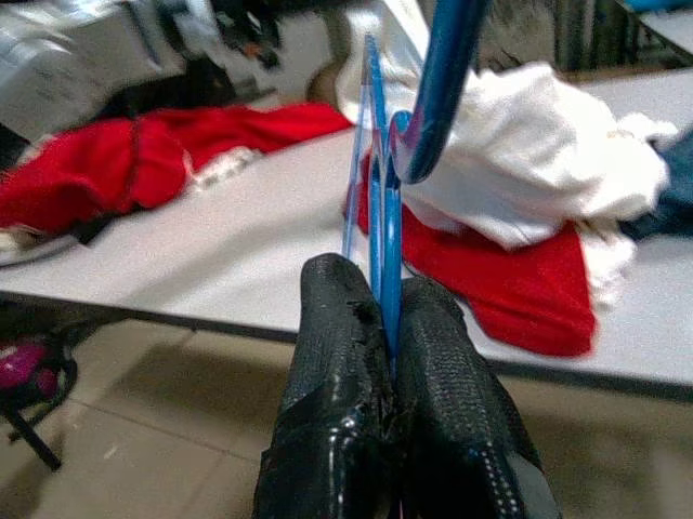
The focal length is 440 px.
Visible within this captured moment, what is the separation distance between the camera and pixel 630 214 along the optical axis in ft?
1.010

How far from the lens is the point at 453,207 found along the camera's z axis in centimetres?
32.9

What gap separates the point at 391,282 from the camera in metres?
0.080

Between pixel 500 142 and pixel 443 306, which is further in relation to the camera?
pixel 500 142

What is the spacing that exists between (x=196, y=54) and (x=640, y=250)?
34.1 centimetres

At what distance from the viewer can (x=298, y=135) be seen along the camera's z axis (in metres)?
0.838

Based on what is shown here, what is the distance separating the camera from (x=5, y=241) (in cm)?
65.3

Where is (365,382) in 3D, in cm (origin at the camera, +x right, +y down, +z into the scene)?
(0.2, 1.7, 5.8)

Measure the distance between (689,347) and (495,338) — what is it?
100 mm

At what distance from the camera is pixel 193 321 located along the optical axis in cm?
37.4

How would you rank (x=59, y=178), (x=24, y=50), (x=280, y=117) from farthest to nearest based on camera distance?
(x=280, y=117) > (x=59, y=178) > (x=24, y=50)

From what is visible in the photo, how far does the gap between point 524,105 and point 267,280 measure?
0.250 metres

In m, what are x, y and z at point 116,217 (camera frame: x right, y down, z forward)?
(-0.363, -0.061, 0.685)

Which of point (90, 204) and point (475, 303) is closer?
point (475, 303)

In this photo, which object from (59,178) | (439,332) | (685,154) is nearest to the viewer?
(439,332)

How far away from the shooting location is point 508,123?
26.7 cm

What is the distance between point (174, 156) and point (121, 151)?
8.3 cm

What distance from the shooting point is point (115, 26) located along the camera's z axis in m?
0.268

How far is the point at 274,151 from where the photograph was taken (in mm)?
820

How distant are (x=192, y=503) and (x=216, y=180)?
77.4cm

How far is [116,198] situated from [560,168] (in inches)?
24.98

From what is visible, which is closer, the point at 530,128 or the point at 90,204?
the point at 530,128

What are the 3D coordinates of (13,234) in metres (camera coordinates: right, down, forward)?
(-0.507, -0.034, 0.661)
